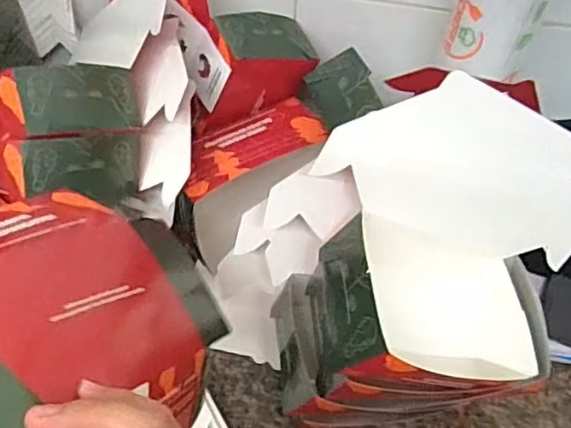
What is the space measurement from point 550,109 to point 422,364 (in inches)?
14.39

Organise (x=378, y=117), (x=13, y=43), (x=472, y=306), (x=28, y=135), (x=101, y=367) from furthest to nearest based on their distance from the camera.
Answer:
1. (x=13, y=43)
2. (x=472, y=306)
3. (x=28, y=135)
4. (x=378, y=117)
5. (x=101, y=367)

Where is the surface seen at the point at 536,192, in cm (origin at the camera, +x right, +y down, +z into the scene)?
(22.4, -1.9, 53.9)

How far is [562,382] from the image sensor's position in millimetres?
641

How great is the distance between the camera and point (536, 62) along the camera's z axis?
68.7cm

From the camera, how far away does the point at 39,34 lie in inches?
29.65

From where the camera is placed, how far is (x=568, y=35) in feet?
2.133

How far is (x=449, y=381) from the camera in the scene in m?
0.488

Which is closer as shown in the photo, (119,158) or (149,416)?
(149,416)

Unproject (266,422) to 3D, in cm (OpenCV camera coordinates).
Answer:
(-1.9, 21.0, 61.6)

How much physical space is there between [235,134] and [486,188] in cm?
27.3

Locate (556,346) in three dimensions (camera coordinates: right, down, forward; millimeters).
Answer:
(292, 143, 653)

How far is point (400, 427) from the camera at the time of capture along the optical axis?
0.619 m

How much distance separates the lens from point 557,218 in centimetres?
55.1

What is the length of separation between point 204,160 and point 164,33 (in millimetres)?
132

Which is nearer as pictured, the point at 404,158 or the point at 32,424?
the point at 32,424

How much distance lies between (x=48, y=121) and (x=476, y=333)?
42.7 cm

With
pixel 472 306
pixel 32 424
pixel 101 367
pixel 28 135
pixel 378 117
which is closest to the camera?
pixel 32 424

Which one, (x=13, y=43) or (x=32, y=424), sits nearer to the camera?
(x=32, y=424)

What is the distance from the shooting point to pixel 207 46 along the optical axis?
0.644m

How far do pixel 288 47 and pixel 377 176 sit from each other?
0.233 m

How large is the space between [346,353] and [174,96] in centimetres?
28.5

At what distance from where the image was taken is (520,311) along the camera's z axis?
21.18 inches
